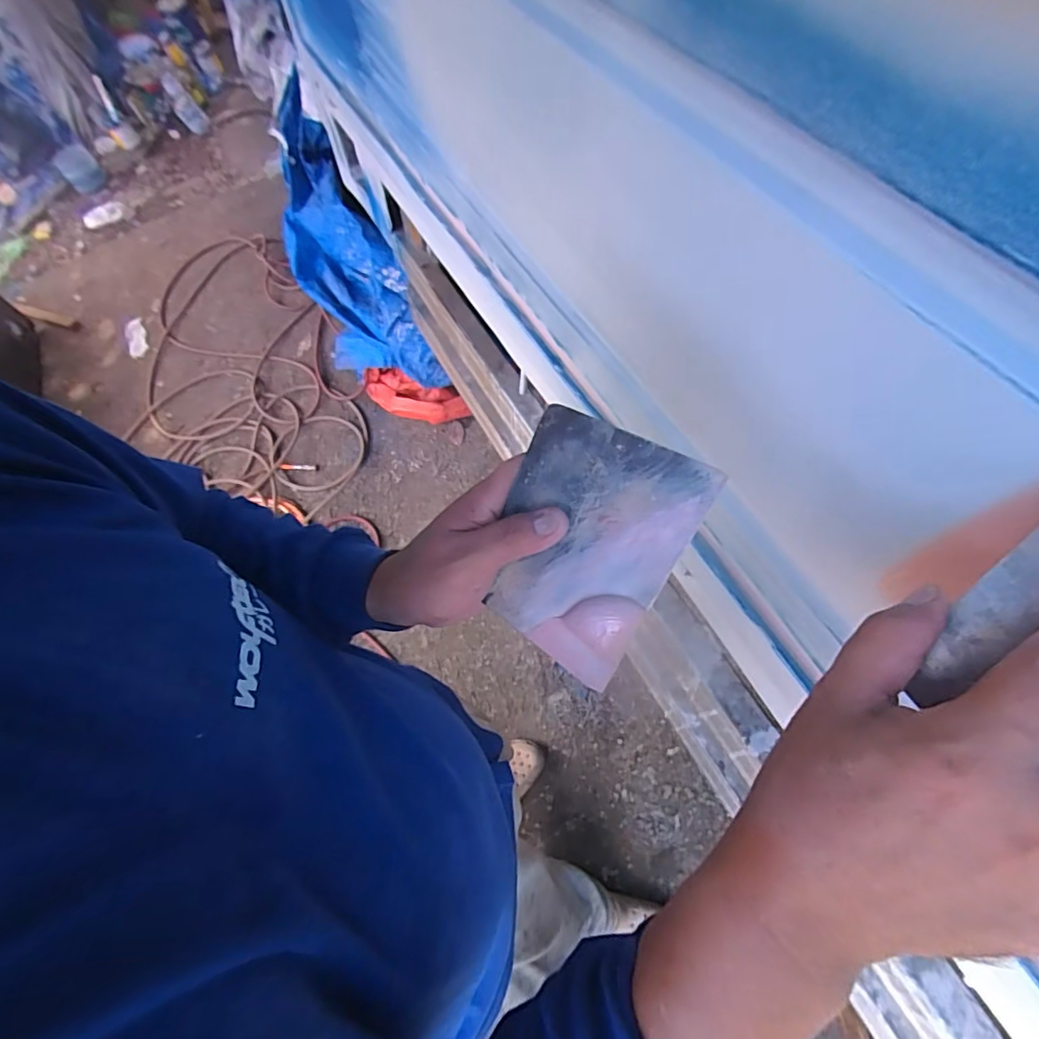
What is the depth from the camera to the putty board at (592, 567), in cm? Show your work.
Edges: (646, 439), (530, 642)
Actual span parallel to the image plane ≈ 12.7 cm
Span in pixels = sqrt((646 - 530)^2 + (642 - 439)^2) = 234 px
Focal length ≈ 540 px
Depth = focal length * actual span / span in pixels = 540 * 12.7 / 234 = 29.3 cm
